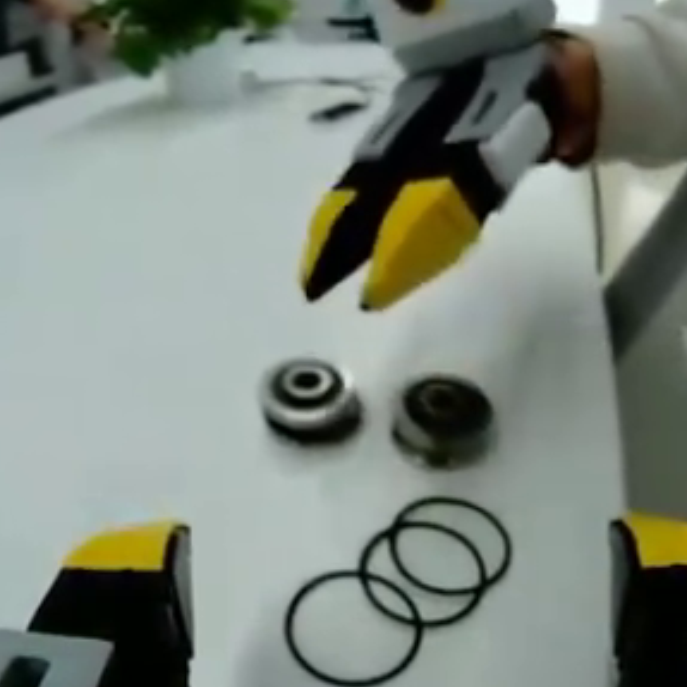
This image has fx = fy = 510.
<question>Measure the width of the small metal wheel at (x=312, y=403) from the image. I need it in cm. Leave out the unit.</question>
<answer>4.1</answer>
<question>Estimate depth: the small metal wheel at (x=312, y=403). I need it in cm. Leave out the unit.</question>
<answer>20.3</answer>
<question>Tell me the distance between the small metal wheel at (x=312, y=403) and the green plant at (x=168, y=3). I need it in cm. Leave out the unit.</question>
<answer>73.6</answer>
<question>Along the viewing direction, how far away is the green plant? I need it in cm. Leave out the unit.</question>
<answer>64.7</answer>
